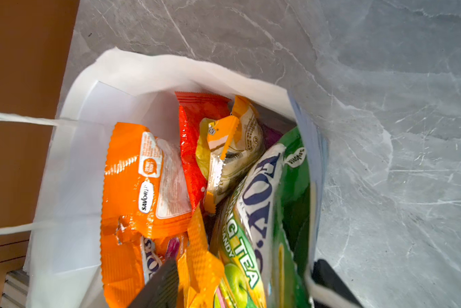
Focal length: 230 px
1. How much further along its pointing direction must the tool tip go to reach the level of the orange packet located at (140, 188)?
2.7 in from the fingertips.
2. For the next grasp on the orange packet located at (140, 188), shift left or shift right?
Left for the orange packet located at (140, 188).
